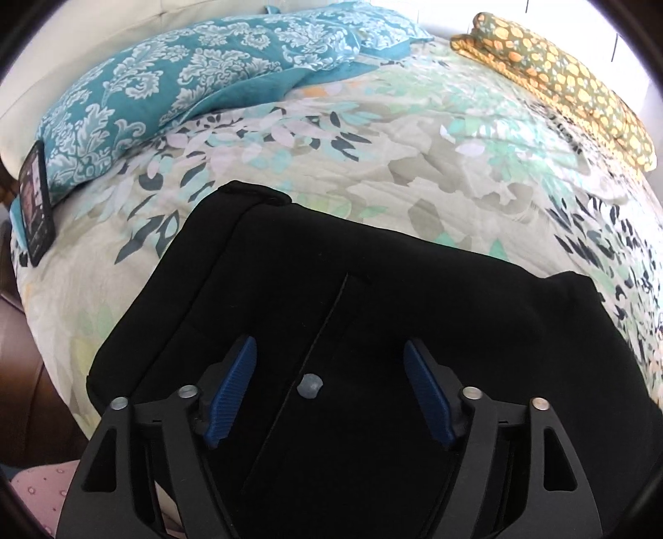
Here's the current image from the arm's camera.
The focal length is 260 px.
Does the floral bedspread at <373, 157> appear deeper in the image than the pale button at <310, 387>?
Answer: yes
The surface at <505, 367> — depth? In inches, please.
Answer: about 4 inches
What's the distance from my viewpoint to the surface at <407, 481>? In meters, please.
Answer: about 0.08 meters
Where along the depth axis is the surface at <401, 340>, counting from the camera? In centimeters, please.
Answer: about 11 centimeters
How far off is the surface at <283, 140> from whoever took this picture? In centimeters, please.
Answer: about 24 centimeters
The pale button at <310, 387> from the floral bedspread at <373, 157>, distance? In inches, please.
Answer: about 9 inches
